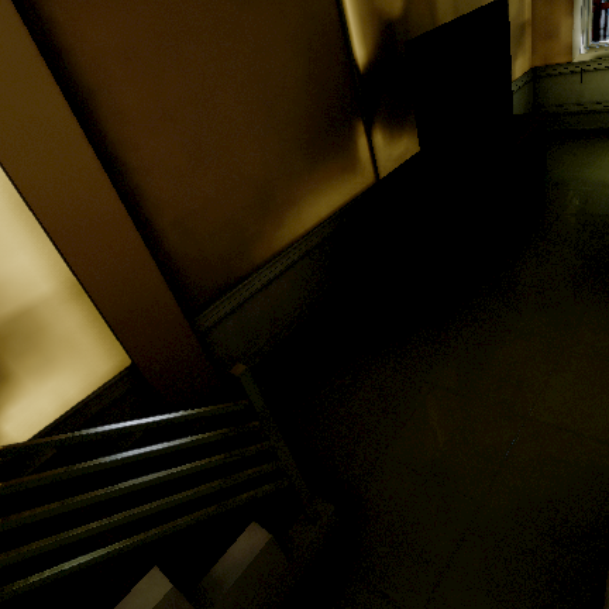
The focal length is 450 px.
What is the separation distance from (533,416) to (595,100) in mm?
3964

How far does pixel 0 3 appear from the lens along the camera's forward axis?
1.52 metres

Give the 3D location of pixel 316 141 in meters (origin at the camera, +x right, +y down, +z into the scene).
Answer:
(0.08, -0.97, 2.66)

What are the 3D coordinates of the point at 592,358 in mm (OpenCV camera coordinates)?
(1478, 277, 2211)

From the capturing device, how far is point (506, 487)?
6.01 ft

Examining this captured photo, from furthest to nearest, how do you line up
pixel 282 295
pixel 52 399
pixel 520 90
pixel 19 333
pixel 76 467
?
pixel 520 90
pixel 282 295
pixel 52 399
pixel 19 333
pixel 76 467

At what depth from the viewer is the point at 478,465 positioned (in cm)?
195

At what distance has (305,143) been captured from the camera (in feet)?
8.54

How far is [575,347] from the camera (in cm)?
230

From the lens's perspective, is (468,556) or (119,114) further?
(119,114)

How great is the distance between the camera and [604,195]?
3445 mm

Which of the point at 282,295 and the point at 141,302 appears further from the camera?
the point at 282,295

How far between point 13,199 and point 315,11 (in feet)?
5.98

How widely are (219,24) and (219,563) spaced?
2217mm

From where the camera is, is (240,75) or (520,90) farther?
(520,90)

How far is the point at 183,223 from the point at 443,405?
157cm

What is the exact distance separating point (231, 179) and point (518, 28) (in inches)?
146

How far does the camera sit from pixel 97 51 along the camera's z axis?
1780 millimetres

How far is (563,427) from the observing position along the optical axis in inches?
77.2

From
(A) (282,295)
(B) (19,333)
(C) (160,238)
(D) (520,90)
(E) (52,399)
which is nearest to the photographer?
(B) (19,333)

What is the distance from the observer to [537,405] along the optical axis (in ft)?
6.88

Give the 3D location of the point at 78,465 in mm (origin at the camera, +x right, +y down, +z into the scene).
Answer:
(-505, 363, 1062)

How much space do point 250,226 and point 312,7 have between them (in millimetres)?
1244
